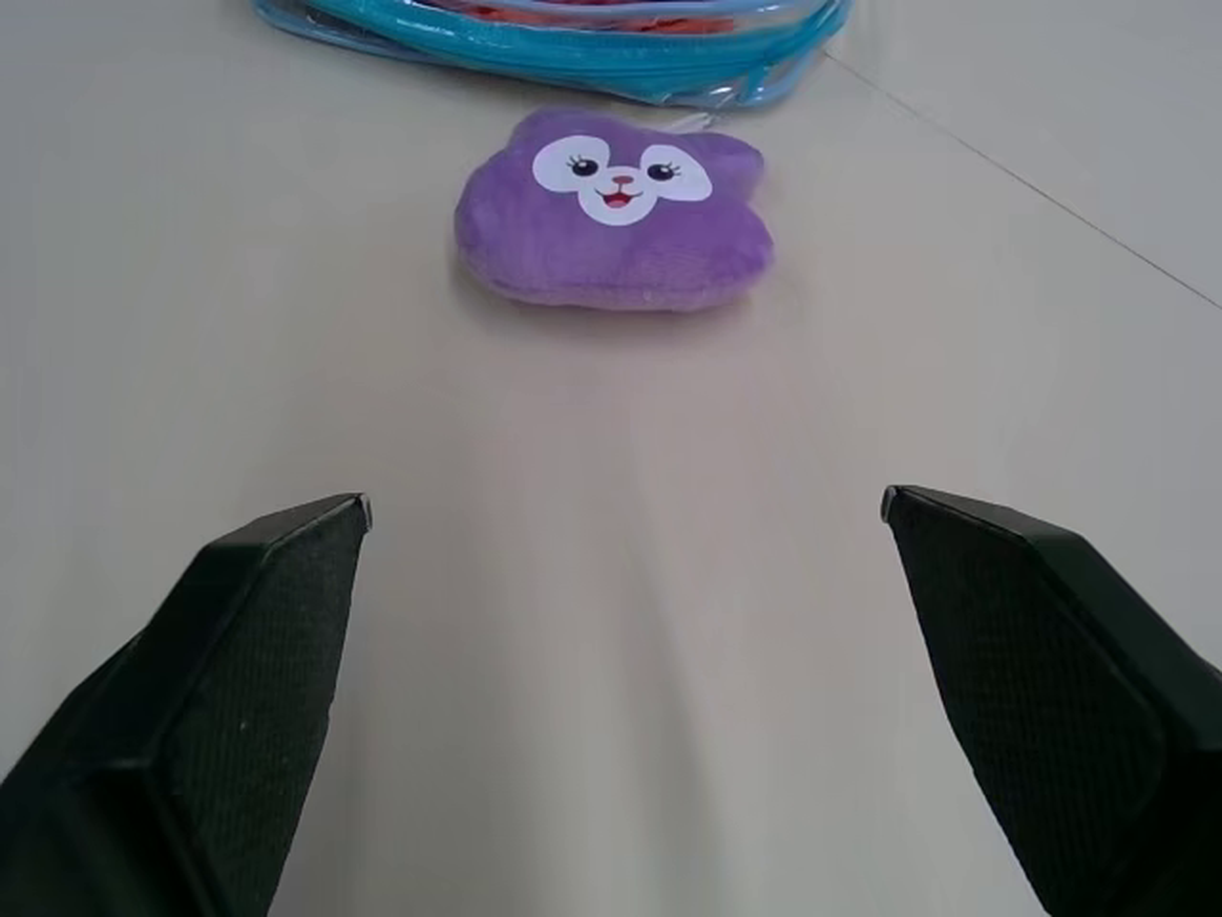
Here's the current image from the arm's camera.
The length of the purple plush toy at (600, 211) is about 10 cm.
